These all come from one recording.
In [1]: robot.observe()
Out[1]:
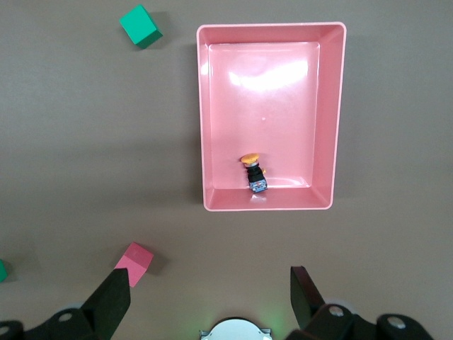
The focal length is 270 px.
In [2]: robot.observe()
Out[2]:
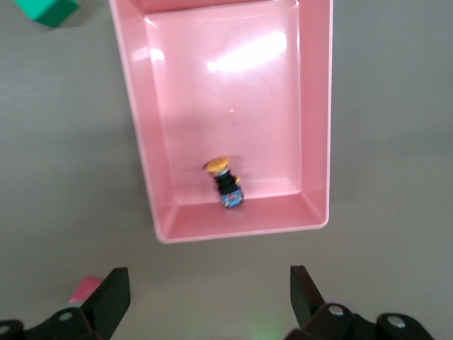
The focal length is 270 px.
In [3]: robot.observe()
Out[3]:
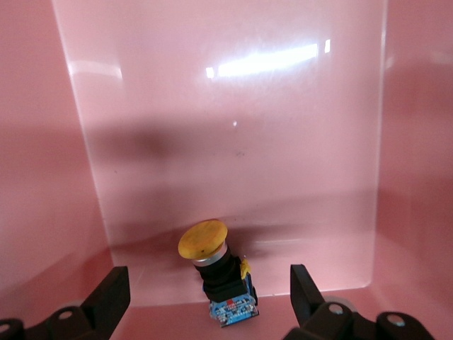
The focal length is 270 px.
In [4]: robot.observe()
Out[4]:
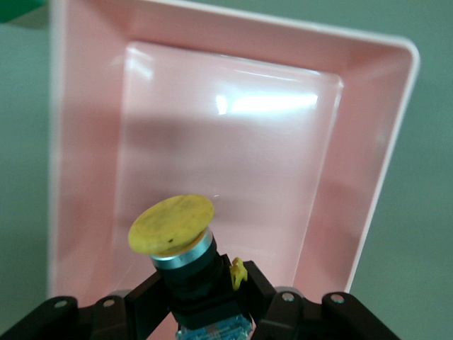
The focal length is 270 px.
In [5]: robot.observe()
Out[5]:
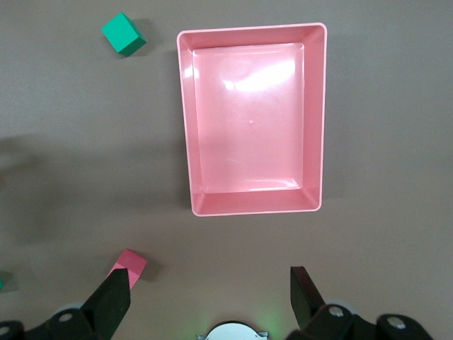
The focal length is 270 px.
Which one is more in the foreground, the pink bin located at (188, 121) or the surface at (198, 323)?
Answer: The pink bin located at (188, 121).
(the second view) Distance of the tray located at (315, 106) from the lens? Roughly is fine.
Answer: 37cm.
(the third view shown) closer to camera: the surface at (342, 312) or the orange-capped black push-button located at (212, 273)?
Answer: The surface at (342, 312).
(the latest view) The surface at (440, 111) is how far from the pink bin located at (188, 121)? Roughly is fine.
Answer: 51cm.
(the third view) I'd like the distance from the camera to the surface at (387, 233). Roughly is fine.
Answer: 20cm.
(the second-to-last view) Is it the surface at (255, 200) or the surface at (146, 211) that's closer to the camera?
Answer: The surface at (146, 211).
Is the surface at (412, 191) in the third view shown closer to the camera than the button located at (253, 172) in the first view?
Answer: Yes.
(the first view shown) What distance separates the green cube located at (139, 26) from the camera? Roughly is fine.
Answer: 48cm.
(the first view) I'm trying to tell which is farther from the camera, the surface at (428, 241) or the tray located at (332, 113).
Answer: The surface at (428, 241).
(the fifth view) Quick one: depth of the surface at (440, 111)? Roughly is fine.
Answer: 55cm.
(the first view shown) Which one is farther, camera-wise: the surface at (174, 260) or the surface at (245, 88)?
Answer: The surface at (174, 260).
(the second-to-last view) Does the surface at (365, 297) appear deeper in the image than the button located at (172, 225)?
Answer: Yes.
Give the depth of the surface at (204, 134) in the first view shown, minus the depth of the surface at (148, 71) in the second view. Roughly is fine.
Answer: 10cm.
